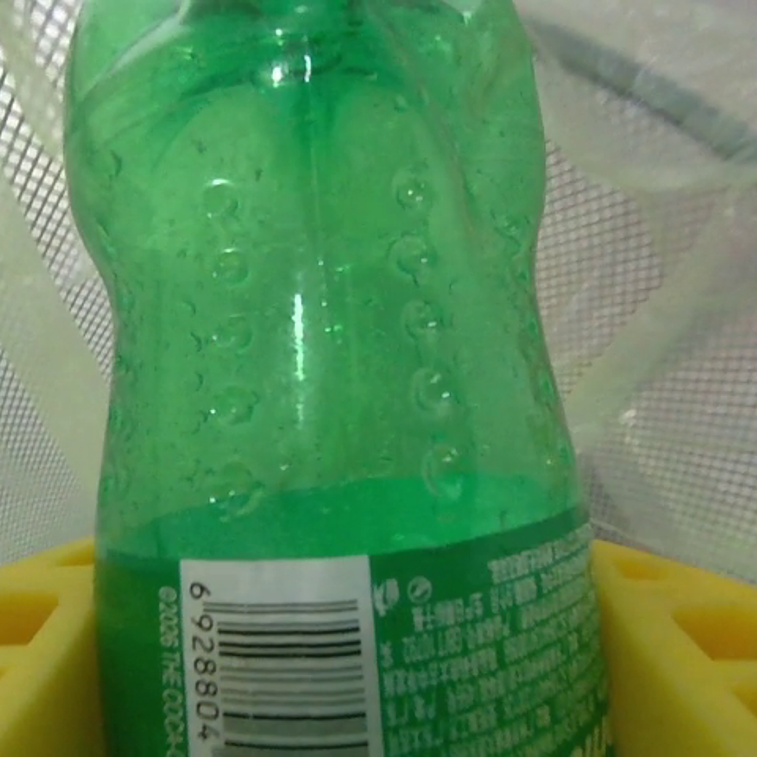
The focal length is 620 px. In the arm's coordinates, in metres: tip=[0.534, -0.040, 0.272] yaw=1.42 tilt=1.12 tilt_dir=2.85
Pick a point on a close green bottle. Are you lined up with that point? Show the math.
Close green bottle: at (314, 363)
Going straight down, the gripper lands at: (365, 568)
Offset right in the image ≈ -0.017 m
Offset up in the image ≈ 0.010 m
Image right, in the arm's axes = (cos(yaw), sin(yaw)) = (cos(1.42), sin(1.42)) = (0.150, 0.989)
Image up, in the arm's axes = (-sin(yaw), cos(yaw)) = (-0.989, 0.150)
Move = offset right × image right + offset up × image up = -0.017 × (0.150, 0.989) + 0.010 × (-0.989, 0.150) = (-0.012, -0.015) m
Goal = tip + move = (0.534, -0.040) + (-0.012, -0.015) = (0.522, -0.055) m
Distance to move = √((-0.012)² + (-0.015)²) = 0.019 m
Lined up (within 0.02 m)? 0.019 < 0.02, so yes
